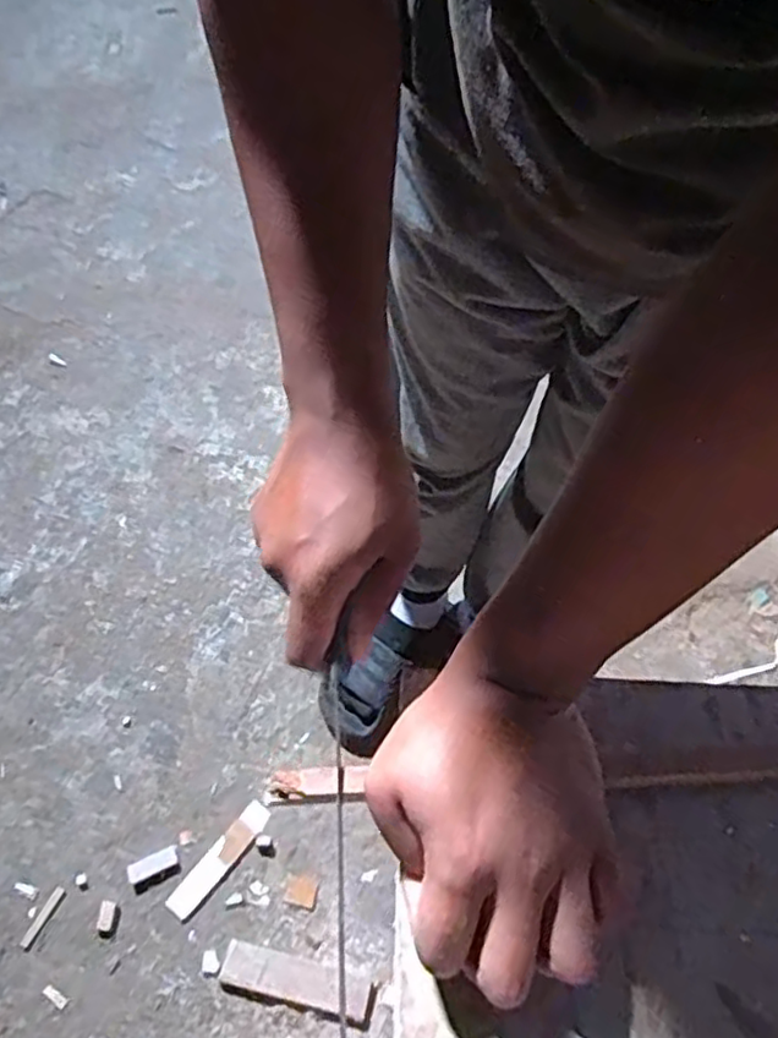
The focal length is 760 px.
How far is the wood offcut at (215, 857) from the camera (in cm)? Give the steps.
Edges: (266, 806), (172, 914)
True span ≈ 18.4 cm
Span in the image = √((266 − 172)² + (914 − 806)²) = 143 px
Depth = focal length × true span ÷ span in the image = 760 × 18.4 ÷ 143 = 97.8 cm
